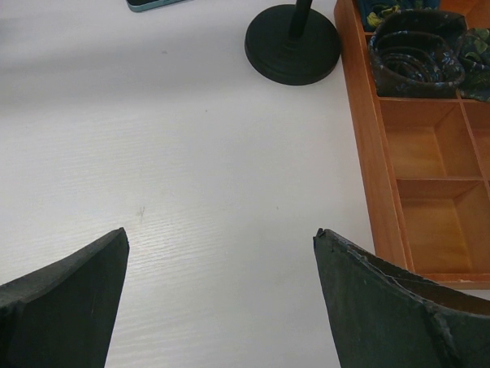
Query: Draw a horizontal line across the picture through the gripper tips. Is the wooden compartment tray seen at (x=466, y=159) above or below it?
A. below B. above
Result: B
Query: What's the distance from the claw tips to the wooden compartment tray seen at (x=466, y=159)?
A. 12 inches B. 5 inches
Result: A
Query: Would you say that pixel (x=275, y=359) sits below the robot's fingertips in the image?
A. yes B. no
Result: A
